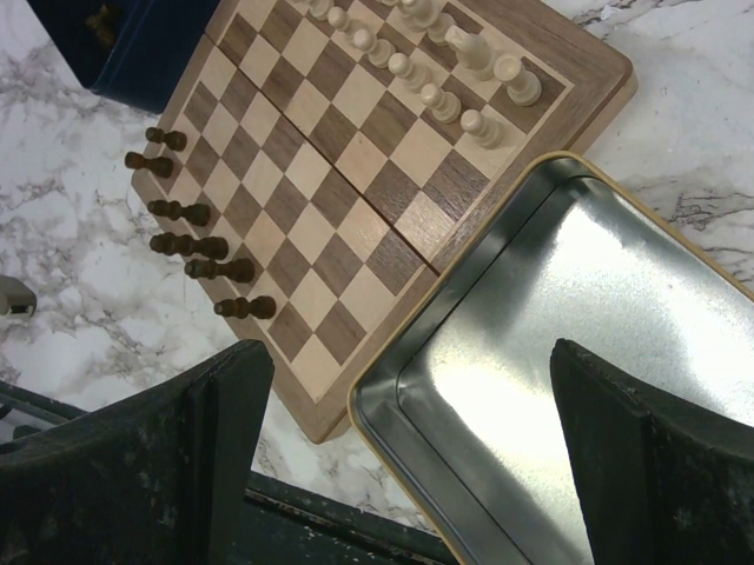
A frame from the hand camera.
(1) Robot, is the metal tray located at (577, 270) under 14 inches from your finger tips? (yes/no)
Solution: Yes
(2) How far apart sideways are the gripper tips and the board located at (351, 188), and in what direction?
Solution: Left by 1.6 inches
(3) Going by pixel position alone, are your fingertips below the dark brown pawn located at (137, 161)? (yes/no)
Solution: Yes
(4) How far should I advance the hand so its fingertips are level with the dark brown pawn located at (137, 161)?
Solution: About 9.4 inches
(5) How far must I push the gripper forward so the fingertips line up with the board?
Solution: About 6.7 inches
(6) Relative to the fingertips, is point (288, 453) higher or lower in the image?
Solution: Lower
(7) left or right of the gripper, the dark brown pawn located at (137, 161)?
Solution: Left
